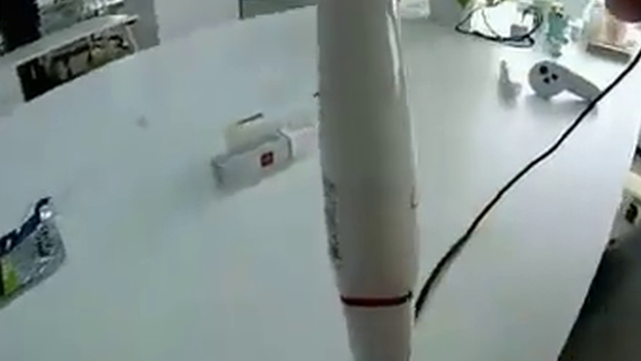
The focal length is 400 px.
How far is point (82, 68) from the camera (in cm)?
303.7
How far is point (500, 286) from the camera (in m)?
0.28
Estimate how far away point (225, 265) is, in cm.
29.9
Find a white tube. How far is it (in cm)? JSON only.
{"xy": [365, 110], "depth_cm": 10.1}
